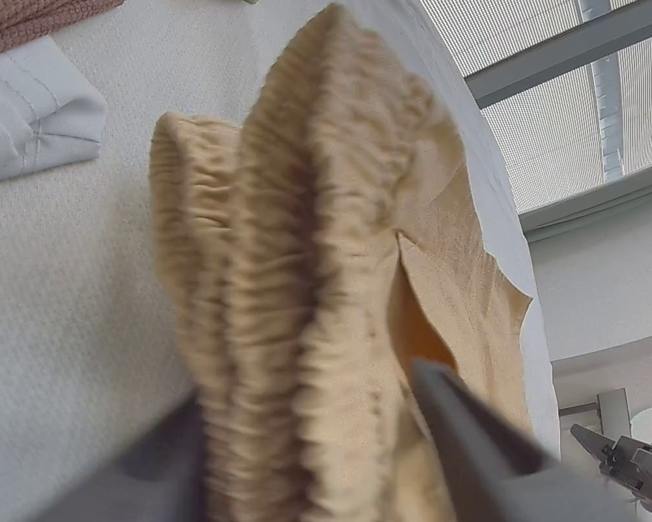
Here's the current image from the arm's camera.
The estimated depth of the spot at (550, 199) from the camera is 68.6 inches.
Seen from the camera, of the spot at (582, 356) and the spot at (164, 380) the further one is the spot at (582, 356).
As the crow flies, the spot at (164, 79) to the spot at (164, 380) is 3.5 inches.
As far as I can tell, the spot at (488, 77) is 47.1 inches from the camera.
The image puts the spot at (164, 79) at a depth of 3.6 inches.
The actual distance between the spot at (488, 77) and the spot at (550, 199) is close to 37.0 inches.
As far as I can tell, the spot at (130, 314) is 2.9 inches from the camera.
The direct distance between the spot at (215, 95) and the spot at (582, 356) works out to 87.2 inches.
